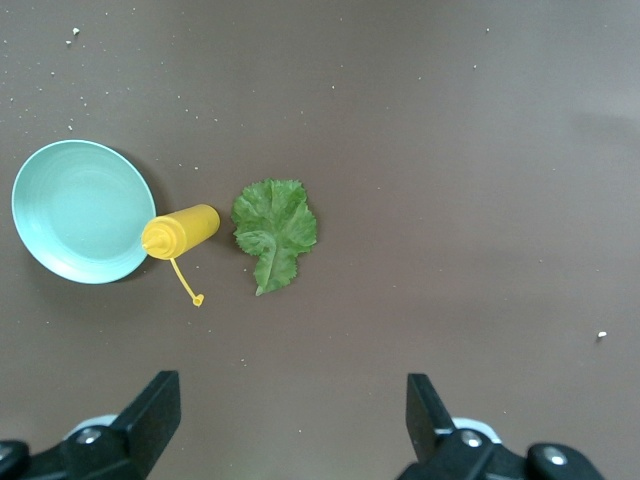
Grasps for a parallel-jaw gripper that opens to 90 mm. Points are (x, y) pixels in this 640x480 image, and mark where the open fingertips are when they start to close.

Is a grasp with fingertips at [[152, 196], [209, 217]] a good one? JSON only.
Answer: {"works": false, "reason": "misses"}

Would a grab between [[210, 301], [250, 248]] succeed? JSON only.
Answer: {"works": false, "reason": "finger_hits_object"}

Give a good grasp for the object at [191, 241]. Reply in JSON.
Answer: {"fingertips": [[135, 242], [206, 244]]}

